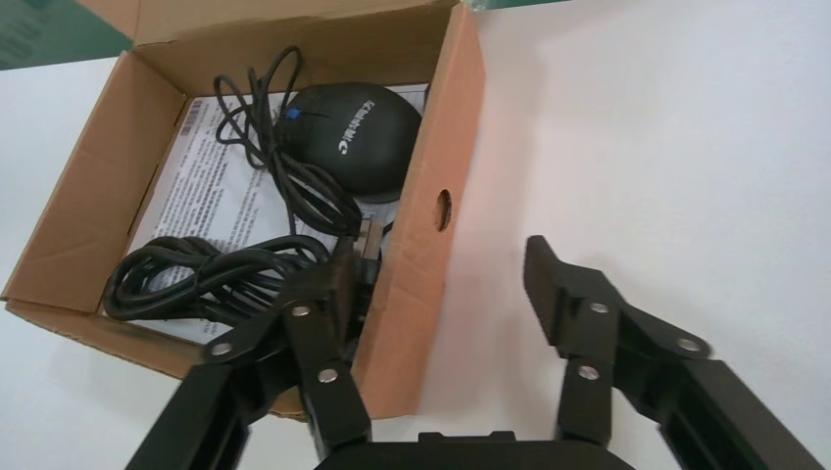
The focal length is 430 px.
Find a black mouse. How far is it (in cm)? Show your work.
Pixel: (350, 122)
Endpoints: (329, 172), (384, 87)
Size in the image = √((384 - 329)² + (172 - 87)²) = 101 px
Real size ≈ 5.0 cm
Distance from the camera = focal length · real size / size in the image = 430 · 5.0 / 101 = 21.3 cm
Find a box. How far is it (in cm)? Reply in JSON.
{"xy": [382, 41], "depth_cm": 22.1}
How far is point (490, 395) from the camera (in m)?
0.18
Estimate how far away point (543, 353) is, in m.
0.18
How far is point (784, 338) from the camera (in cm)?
15.1
